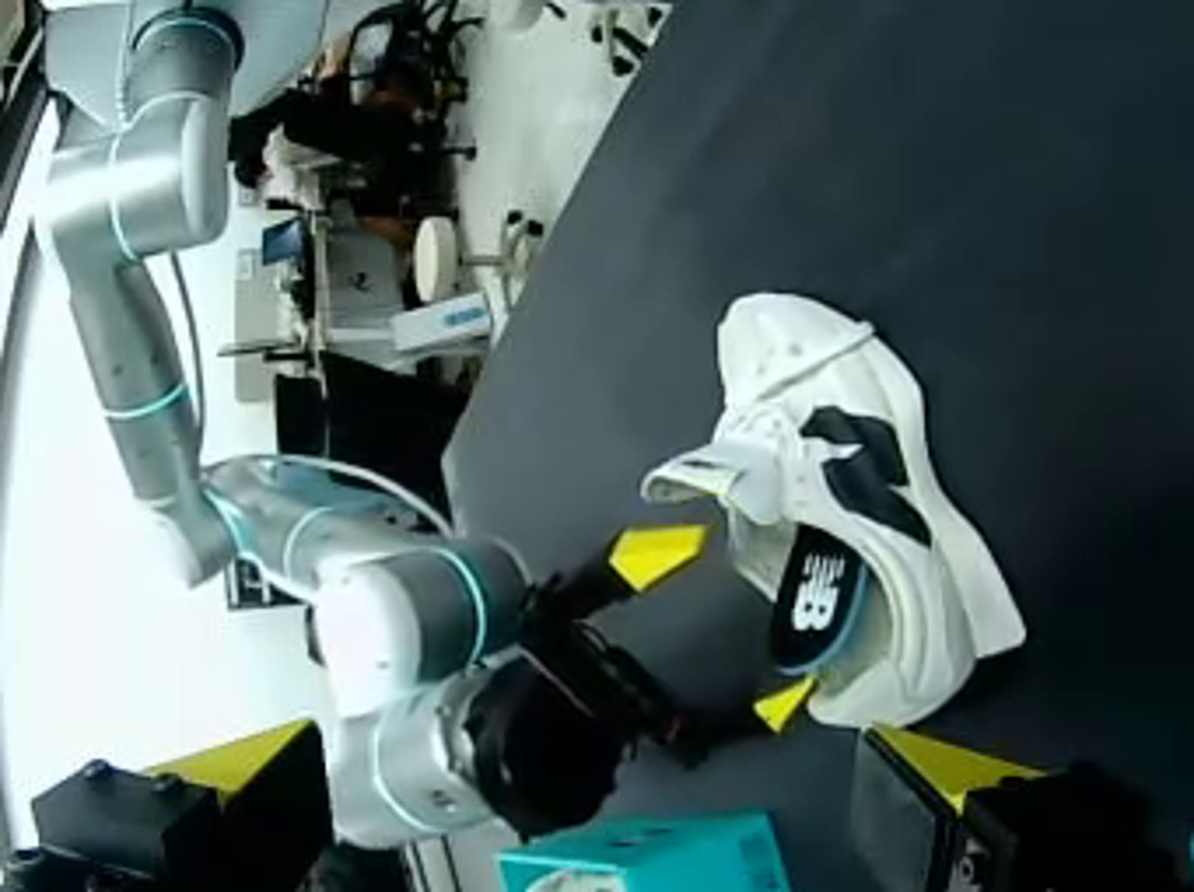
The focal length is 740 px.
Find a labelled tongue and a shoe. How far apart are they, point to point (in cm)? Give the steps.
Labelled tongue: pixel (821, 596), depth ≈ 36.0 cm
Shoe: pixel (821, 439), depth ≈ 39.1 cm
Offset in the image plane ≈ 8.1 cm
Depth offset = 39.1 − 36.0 = 3.1 cm
Distance = √(offset in the image plane² + depth offset²) = √(8.1² + 3.1²) = 8.7 cm
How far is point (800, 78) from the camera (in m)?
0.46
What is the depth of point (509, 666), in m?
0.41
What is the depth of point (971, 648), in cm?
34.4
